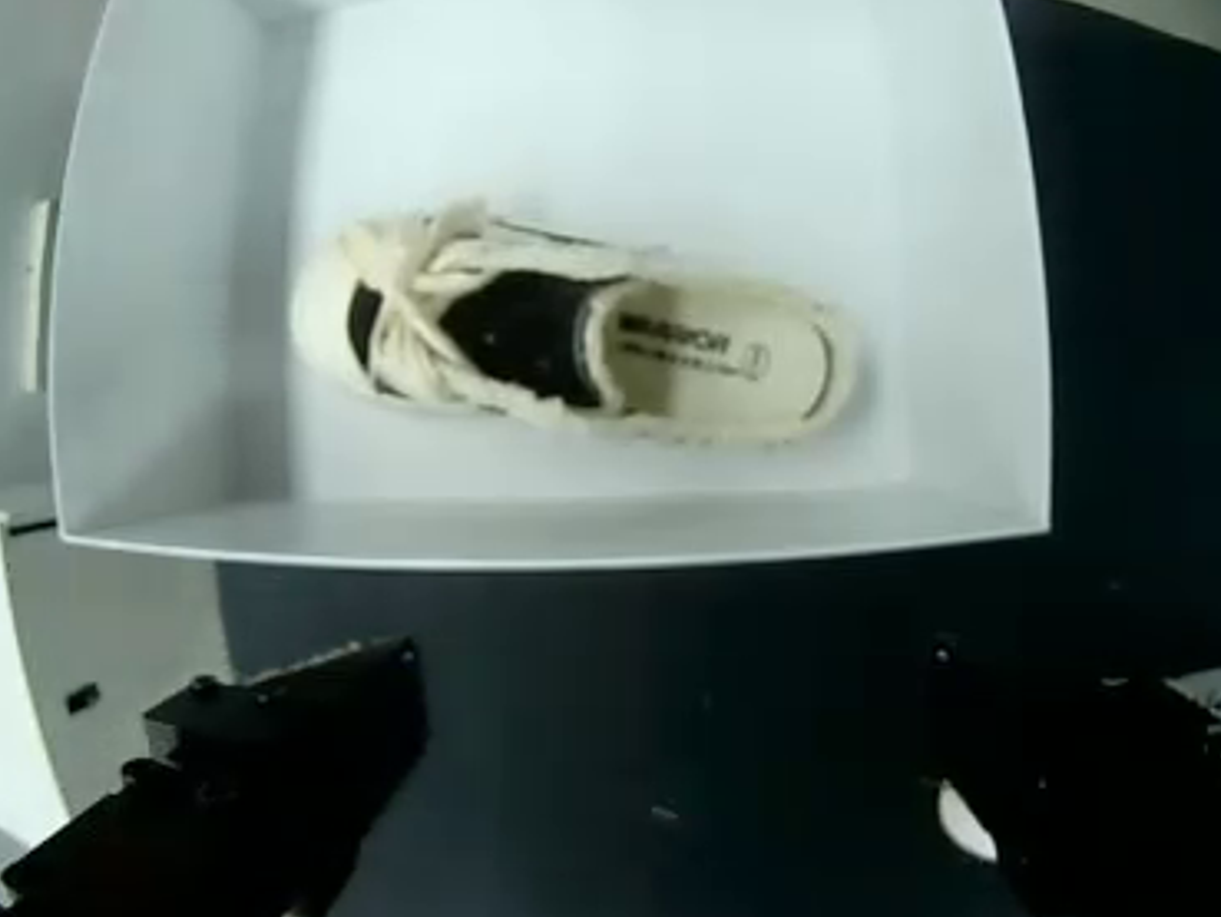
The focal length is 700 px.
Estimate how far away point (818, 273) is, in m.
0.34
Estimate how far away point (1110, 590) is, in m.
0.35
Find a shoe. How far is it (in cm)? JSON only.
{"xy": [464, 309], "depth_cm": 27.6}
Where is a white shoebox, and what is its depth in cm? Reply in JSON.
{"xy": [686, 24], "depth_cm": 33.8}
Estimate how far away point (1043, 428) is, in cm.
20.4
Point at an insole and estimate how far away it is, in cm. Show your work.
Location: (699, 355)
Edge pixels: (713, 420), (722, 292)
Apparent size = sqrt((722 - 713)^2 + (420 - 292)^2) = 128 px
Actual size ≈ 5.9 cm
Distance from the camera = focal length * actual size / apparent size = 700 * 5.9 / 128 = 32.3 cm
